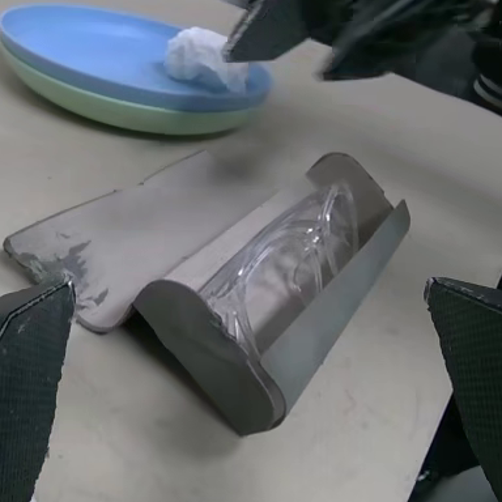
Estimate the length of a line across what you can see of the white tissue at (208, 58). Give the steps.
Physical span ≈ 3.4 cm
Edges: (201, 84), (216, 33)
Span in pixels = √((216 - 201)² + (84 - 33)²) = 53 px
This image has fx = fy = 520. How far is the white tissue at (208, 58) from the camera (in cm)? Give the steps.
Distance from the camera = focal length · physical span / span in pixels = 520 · 3.4 / 53 = 33.4 cm
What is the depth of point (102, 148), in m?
0.271
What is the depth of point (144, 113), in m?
0.277
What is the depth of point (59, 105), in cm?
27.9
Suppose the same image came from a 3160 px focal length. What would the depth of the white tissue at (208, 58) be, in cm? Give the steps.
Distance from the camera = focal length · physical span / span in pixels = 3160 · 3.4 / 53 = 202.7 cm
